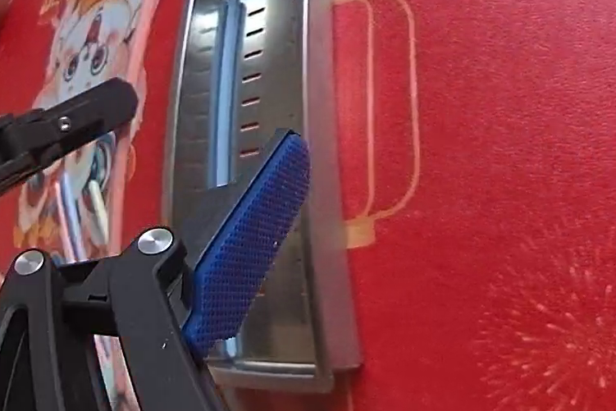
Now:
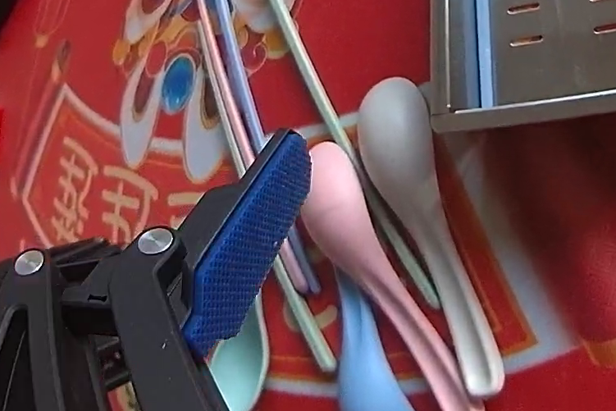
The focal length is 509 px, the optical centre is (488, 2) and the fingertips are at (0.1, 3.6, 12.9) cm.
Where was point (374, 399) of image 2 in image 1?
out of view
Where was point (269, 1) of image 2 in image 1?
[99, 221]
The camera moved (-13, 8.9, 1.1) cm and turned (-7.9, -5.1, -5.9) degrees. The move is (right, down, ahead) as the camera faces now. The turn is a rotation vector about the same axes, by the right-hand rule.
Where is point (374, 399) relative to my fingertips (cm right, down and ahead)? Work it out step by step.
Same point in image 1: out of view, so can't triangulate
Estimated depth: about 15.6 cm
Right of the camera: about -4.6 cm
Down from the camera: about 16.2 cm
From the fingertips = (right, down, depth) - fingertips = (-4.6, 16.2, 15.6) - (0.1, 3.6, 12.9) = (-4.7, 12.6, 2.7) cm
If I closed now, would that point be between the fingertips? no
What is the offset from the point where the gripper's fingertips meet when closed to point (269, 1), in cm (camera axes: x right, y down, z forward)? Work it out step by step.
Same point in image 1: (99, 221)
Lens distortion: too large to triangulate
Estimated depth: about 28.6 cm
Right of the camera: about -13.2 cm
Down from the camera: about -0.1 cm
From the fingertips = (right, down, depth) - fingertips = (-13.2, -0.1, 28.6) - (0.1, 3.6, 12.9) = (-13.3, -3.7, 15.7) cm
If I closed now, would that point be between the fingertips? no
